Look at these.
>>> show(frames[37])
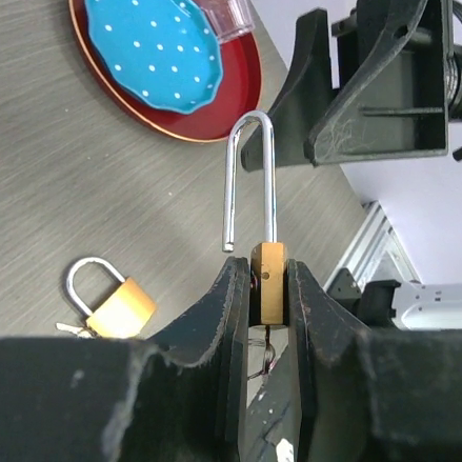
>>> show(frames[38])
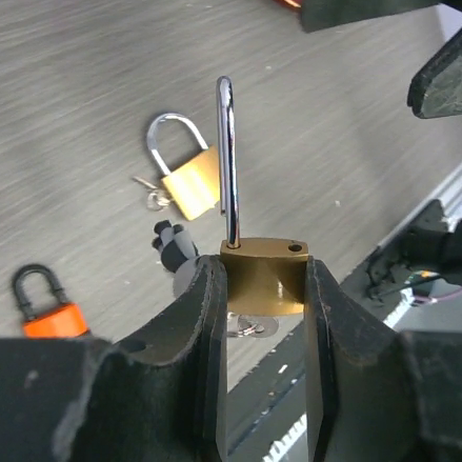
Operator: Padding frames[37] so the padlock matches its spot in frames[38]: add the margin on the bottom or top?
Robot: Bottom
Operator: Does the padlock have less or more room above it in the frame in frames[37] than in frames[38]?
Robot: More
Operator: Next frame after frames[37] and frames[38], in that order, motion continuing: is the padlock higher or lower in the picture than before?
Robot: Higher
